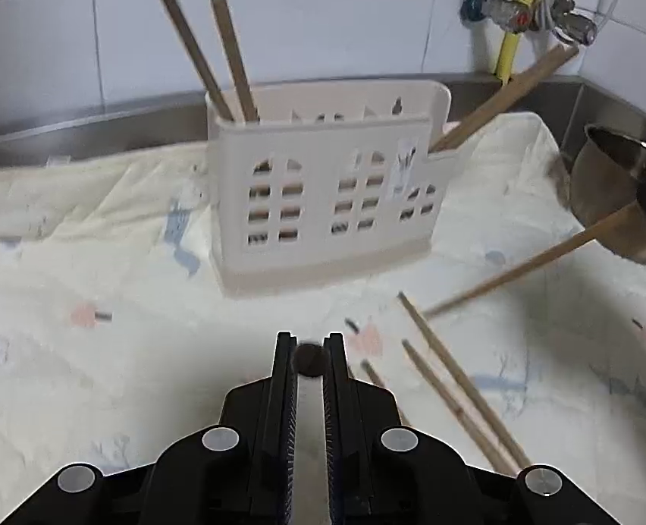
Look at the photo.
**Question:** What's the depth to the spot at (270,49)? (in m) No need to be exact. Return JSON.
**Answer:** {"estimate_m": 0.39}

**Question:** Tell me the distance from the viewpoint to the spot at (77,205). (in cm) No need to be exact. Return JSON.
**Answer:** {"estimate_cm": 34}

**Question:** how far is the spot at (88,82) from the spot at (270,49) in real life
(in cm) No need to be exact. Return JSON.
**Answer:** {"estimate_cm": 16}

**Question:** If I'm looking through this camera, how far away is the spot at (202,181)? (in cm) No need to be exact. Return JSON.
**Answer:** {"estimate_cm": 39}

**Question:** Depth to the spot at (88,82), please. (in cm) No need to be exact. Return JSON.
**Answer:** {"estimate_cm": 33}

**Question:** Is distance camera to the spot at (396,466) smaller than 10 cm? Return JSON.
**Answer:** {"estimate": true}

